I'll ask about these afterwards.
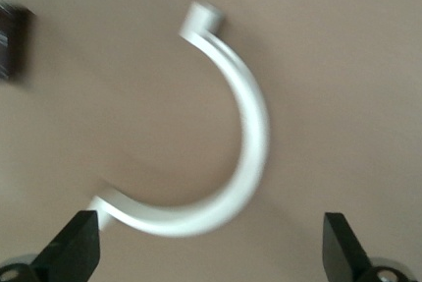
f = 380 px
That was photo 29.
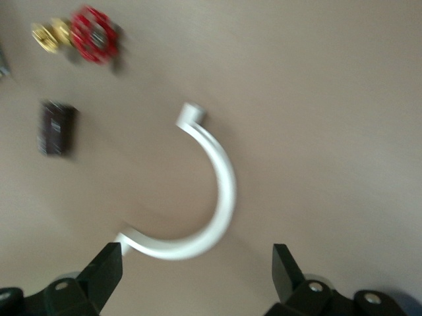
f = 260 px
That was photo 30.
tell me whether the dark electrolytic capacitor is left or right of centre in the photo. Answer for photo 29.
left
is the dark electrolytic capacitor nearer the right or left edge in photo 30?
left
